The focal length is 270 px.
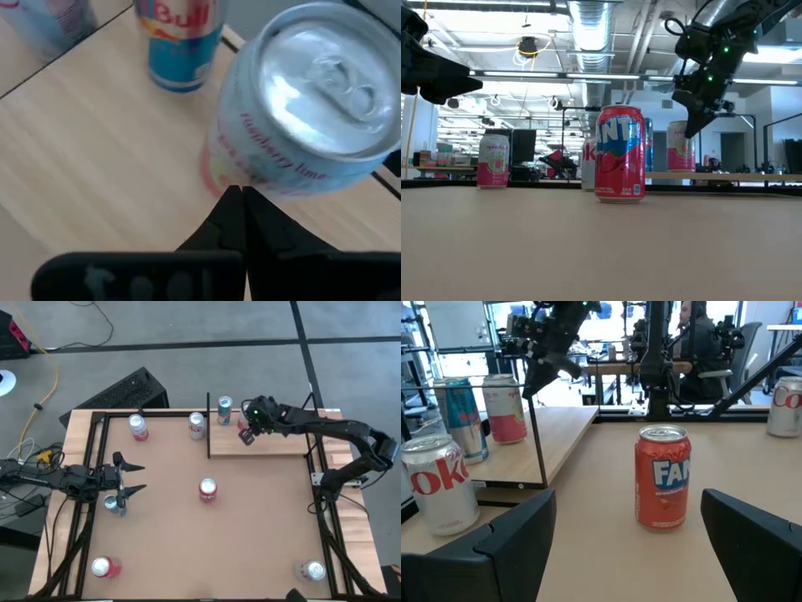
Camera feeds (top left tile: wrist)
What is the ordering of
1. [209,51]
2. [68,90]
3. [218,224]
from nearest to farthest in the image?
[218,224], [209,51], [68,90]

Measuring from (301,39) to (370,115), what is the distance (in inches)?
1.42

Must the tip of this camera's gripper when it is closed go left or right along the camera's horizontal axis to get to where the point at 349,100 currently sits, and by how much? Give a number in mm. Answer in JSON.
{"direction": "right", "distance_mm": 34}

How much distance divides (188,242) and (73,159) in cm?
15.8

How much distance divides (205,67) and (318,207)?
0.433 ft

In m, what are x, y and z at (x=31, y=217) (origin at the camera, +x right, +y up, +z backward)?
(-0.111, -0.044, -0.183)

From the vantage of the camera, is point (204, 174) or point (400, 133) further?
point (204, 174)

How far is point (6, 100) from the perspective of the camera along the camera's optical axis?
20.3 centimetres

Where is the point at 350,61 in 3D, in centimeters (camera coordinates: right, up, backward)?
(5.4, 3.2, -9.3)

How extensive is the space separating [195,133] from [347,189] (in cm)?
12.6

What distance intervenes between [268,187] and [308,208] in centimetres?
10.2

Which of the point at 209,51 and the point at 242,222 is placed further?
the point at 209,51

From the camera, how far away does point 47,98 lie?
0.21m

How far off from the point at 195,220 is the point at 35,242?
136mm

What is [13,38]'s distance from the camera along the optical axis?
27.7 centimetres

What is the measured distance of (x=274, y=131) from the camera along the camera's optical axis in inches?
3.53

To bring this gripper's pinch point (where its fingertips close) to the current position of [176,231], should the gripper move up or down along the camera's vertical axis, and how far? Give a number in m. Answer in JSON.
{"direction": "down", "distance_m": 0.037}

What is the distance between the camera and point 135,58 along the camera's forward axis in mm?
222

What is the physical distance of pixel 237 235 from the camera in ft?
0.22

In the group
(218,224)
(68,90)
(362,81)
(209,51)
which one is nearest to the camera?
(218,224)

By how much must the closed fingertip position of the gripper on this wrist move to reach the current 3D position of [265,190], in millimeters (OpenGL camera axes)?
(12, 1, -10)

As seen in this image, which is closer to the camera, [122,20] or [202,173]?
[202,173]

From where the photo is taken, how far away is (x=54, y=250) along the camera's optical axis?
7.03 inches

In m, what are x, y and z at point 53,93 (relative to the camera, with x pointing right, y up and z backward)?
(-0.110, 0.043, -0.208)

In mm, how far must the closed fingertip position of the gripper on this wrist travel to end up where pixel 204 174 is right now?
85

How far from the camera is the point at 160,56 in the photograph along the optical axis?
17.2cm

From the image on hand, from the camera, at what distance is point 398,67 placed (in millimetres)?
93
